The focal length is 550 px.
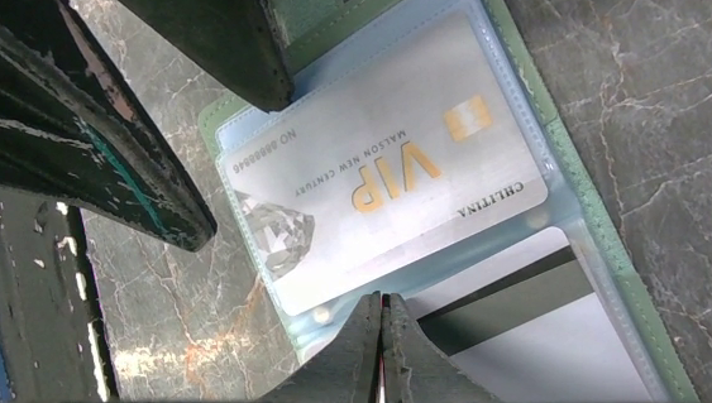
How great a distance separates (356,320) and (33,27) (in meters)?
0.079

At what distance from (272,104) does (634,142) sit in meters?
0.101

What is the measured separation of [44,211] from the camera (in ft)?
0.755

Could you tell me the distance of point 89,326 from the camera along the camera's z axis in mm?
221

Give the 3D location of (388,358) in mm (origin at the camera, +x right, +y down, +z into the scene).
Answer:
(6, 28, 97)

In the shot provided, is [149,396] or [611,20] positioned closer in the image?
[611,20]

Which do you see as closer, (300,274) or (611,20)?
(611,20)

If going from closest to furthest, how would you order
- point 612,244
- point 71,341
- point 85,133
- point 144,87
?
point 85,133 < point 612,244 < point 144,87 < point 71,341

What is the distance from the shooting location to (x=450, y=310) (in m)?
0.143

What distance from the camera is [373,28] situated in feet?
0.516

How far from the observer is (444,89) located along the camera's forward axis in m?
0.146

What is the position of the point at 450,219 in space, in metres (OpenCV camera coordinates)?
(0.025, 0.005, 0.145)

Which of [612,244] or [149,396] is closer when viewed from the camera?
[612,244]

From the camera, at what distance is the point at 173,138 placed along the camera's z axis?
199 millimetres

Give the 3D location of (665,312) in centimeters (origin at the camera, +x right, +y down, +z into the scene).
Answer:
(7.8, 2.8, 13.2)

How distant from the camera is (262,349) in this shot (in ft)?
0.606

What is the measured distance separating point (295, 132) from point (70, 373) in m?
0.149

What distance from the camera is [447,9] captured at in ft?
0.482

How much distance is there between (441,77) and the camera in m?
0.146

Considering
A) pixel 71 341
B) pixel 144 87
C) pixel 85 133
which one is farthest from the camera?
pixel 71 341

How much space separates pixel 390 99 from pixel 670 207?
77mm

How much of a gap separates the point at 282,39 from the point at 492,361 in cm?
11.4

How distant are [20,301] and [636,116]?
9.66 inches
